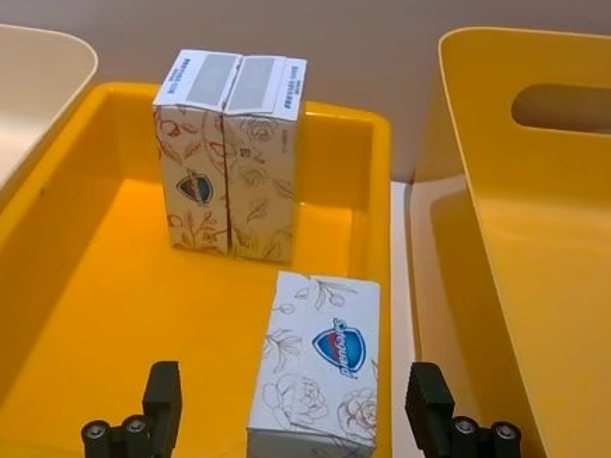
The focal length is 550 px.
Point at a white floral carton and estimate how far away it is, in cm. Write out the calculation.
Position in the image: (313, 416)
Edges: (258, 377), (376, 390)
Size in pixels = sqrt((376 - 258)^2 + (390 - 377)^2) = 119 px
True size ≈ 3.4 cm
Depth = focal length * true size / size in pixels = 550 * 3.4 / 119 = 15.7 cm
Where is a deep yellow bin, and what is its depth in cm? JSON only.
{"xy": [39, 342], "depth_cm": 28.5}
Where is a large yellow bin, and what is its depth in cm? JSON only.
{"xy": [559, 212], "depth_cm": 37.5}
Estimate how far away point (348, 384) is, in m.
0.159
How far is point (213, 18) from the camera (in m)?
0.347
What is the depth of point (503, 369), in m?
0.160
